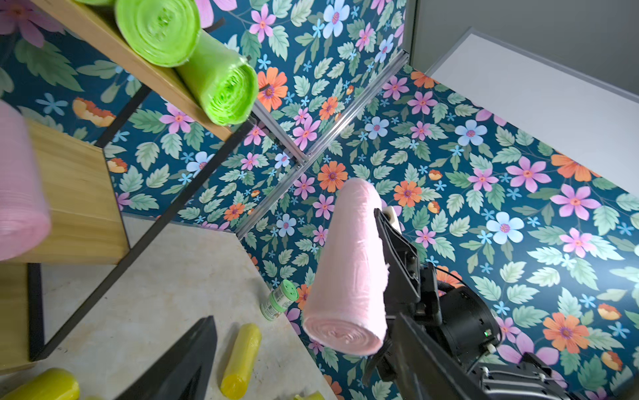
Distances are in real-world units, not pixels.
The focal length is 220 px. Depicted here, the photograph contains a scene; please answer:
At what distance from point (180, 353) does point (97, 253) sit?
22.3 centimetres

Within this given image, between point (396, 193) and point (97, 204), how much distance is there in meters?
0.769

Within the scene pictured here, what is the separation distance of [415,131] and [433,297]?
0.733 m

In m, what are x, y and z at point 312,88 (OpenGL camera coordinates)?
(0.011, 0.323, -0.682)

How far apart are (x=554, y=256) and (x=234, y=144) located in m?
0.872

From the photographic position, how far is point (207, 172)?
22.6cm

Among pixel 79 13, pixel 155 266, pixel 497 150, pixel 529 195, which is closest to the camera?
pixel 79 13

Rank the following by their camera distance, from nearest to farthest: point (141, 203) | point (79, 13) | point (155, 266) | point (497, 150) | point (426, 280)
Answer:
point (79, 13) → point (426, 280) → point (155, 266) → point (141, 203) → point (497, 150)

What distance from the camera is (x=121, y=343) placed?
34.7 cm

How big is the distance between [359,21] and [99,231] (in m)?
0.738

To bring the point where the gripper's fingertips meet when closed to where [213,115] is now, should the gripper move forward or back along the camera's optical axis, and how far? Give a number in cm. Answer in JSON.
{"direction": "forward", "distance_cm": 9.2}

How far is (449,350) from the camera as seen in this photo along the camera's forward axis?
0.756 ft

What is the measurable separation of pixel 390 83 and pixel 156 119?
0.805 meters

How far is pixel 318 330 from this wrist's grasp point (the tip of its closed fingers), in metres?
0.047

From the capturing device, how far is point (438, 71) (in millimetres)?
855

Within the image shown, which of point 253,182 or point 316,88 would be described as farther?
point 253,182

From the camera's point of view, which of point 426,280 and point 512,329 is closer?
point 426,280

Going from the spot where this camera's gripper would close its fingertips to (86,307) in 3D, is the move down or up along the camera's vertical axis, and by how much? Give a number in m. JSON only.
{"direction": "down", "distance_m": 0.062}

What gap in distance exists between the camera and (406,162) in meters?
0.797

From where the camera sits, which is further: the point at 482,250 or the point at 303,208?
the point at 303,208

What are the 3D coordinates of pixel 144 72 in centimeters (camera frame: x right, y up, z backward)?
(-10.7, 7.9, -14.5)

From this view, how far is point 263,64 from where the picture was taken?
533mm

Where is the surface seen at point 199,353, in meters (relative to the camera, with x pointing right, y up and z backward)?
(-0.041, -0.054, -0.084)

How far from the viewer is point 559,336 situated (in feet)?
1.915

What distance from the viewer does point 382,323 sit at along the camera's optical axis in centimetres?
12.9

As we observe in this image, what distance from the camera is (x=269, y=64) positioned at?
54.5 cm

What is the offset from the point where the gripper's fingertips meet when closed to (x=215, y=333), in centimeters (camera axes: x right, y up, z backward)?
(-4.3, -0.6, -0.7)
